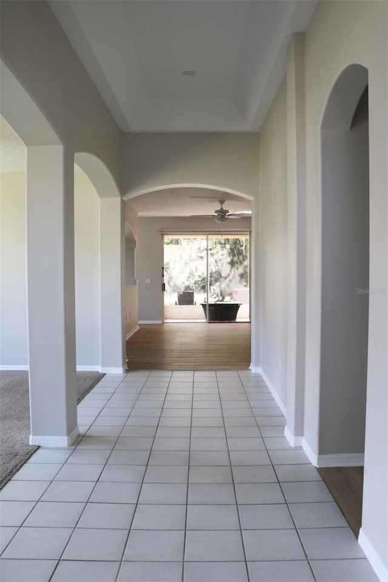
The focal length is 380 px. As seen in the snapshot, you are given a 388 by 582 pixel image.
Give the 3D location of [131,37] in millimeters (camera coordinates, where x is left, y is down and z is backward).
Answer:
(510, -2083, -3143)

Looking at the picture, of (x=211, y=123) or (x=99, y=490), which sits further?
(x=211, y=123)

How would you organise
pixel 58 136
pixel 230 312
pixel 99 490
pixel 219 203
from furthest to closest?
1. pixel 230 312
2. pixel 219 203
3. pixel 58 136
4. pixel 99 490

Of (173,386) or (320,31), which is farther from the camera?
(173,386)

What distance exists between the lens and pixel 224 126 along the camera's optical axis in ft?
15.1

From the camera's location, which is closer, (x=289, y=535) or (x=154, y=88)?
(x=289, y=535)

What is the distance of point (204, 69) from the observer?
369cm

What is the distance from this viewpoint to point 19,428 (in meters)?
3.18

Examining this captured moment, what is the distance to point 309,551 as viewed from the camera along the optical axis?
1762 millimetres

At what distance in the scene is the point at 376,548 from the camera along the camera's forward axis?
5.39 feet

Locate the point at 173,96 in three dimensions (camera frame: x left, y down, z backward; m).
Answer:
(0.24, -2.21, -4.34)

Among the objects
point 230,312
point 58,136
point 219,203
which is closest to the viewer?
point 58,136

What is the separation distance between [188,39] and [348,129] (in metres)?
1.68

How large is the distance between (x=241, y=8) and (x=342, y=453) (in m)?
3.20

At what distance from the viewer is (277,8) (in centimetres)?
264

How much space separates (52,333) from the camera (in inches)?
111

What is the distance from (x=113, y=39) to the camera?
10.1 ft

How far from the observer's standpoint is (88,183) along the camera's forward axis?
16.8 feet

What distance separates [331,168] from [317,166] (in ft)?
0.30

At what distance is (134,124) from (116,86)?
0.85 metres

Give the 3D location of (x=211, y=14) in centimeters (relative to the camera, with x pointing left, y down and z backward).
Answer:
(-13, -207, -287)

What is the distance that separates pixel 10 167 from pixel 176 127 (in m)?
2.21

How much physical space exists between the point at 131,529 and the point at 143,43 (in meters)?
3.55
